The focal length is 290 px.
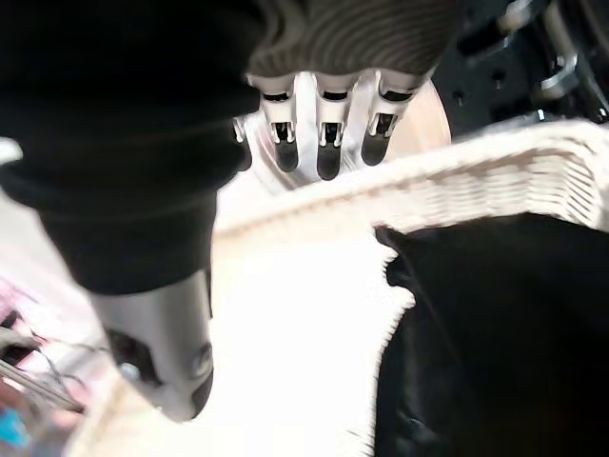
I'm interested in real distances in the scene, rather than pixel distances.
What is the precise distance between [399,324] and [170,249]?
0.138 meters

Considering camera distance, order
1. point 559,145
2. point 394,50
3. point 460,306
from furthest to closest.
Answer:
point 559,145 → point 460,306 → point 394,50

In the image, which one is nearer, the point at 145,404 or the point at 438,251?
the point at 438,251

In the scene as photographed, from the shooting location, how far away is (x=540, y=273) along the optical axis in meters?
0.096

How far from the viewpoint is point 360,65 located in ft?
0.235

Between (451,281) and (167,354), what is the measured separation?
96mm

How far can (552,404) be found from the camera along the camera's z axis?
10.8cm

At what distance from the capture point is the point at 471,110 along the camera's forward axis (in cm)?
28.2

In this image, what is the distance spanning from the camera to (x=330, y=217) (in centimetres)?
27.5

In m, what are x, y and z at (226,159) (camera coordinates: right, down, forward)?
(-0.015, -0.015, 0.059)

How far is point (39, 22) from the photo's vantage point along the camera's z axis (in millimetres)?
34

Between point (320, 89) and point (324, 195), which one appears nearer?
point (320, 89)

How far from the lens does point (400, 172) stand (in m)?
0.217

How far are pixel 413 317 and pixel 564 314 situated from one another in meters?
0.064

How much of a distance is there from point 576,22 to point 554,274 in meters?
0.196

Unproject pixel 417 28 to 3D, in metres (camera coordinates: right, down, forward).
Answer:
(0.025, -0.044, 0.062)

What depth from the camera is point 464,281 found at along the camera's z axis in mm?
105
